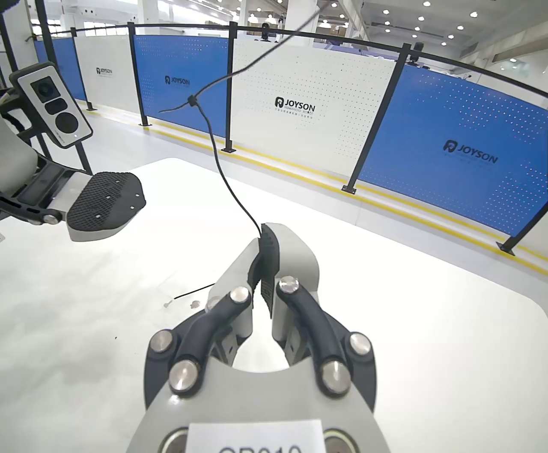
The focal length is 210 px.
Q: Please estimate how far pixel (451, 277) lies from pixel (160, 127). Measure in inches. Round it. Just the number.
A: 135
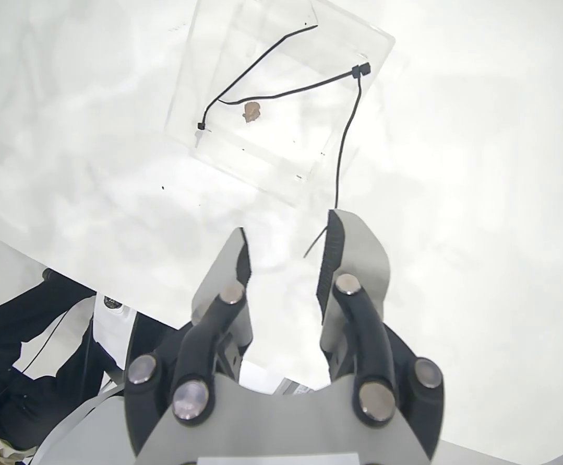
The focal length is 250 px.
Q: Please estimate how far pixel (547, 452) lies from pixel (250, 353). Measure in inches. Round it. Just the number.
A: 16
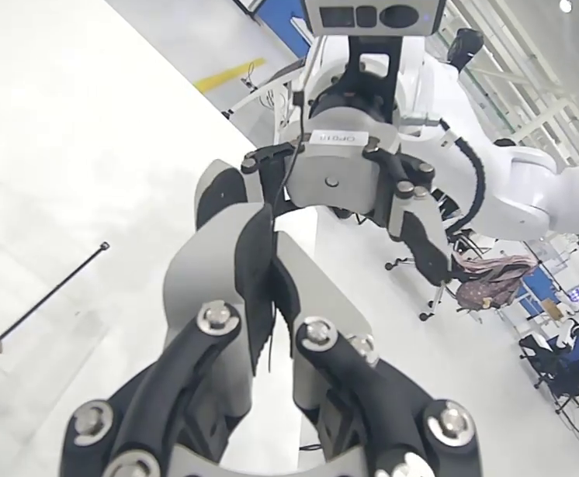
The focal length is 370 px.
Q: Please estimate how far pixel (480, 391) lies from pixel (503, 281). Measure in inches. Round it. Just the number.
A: 36
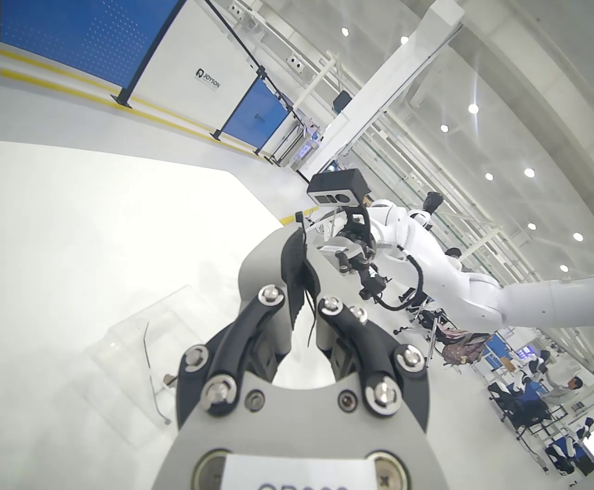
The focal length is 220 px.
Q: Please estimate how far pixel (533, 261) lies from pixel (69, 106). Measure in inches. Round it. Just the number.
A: 284
